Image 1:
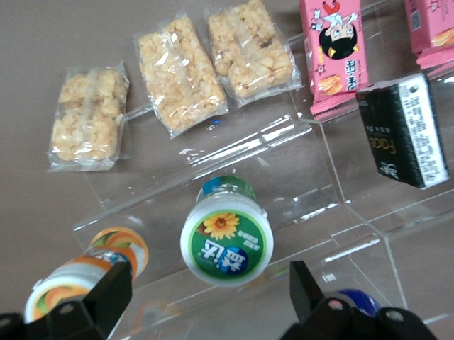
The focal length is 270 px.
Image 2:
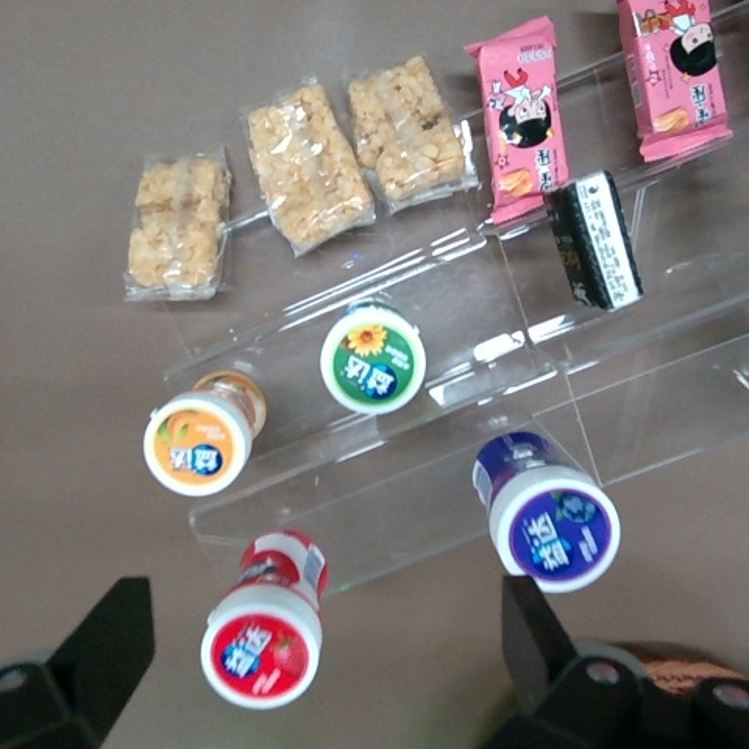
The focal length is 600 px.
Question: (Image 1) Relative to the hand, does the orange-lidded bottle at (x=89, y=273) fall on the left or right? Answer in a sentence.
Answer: For the orange-lidded bottle at (x=89, y=273), it's left.

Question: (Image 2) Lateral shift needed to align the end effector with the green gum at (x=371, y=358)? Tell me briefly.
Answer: Looks like 1.0 centimetres right.

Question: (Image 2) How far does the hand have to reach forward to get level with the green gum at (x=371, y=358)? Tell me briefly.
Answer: The green gum at (x=371, y=358): 16.3 centimetres.

